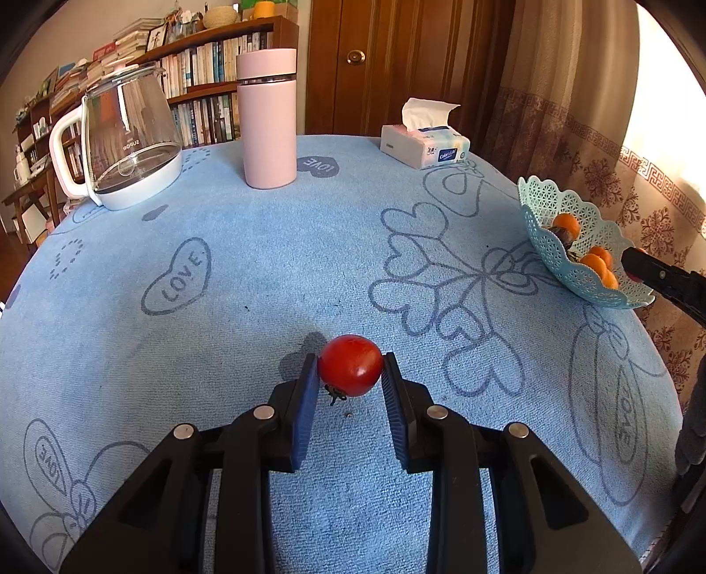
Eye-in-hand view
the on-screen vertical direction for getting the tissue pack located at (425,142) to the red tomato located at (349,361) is down
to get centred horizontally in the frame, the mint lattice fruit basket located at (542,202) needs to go left.
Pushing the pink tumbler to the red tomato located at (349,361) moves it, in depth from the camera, closer
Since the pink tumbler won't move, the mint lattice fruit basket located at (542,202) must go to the left in the image to meet it.
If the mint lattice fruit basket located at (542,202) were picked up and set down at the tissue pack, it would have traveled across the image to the left.
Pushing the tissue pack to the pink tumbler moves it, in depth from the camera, closer
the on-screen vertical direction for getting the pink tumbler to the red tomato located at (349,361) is down
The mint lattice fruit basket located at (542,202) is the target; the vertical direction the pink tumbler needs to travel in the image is down.
